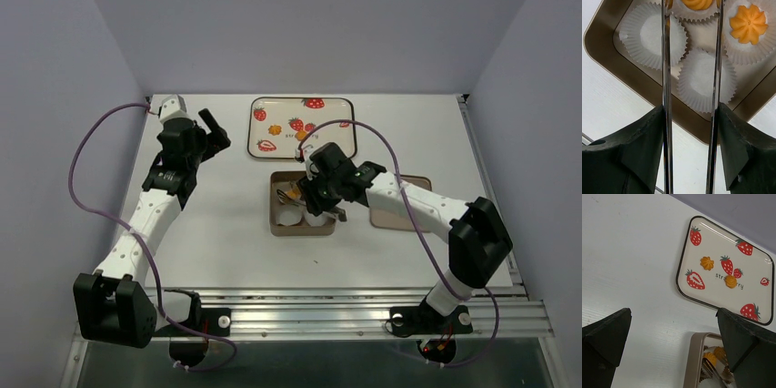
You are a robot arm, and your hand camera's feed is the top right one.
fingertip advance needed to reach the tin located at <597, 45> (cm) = 7.9
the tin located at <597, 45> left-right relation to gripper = left
